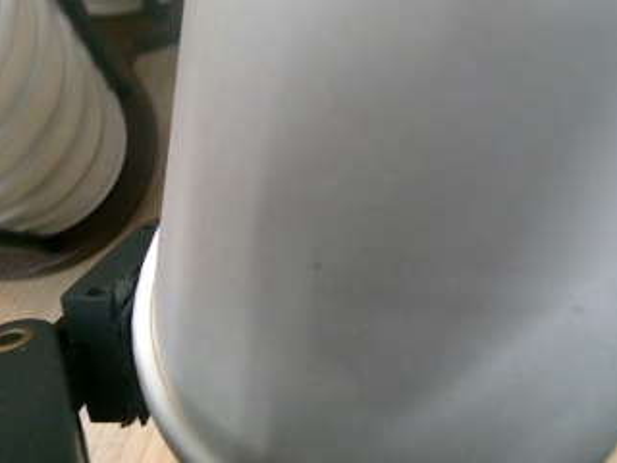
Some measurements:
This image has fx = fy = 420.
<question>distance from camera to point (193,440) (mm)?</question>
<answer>73 mm</answer>
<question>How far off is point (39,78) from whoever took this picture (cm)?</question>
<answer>10.6 cm</answer>
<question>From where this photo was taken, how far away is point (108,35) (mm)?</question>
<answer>170 mm</answer>
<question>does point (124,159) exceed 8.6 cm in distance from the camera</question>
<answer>Yes</answer>
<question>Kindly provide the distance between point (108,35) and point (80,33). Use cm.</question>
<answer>4.7 cm</answer>
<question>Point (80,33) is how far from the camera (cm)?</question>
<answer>12.9 cm</answer>
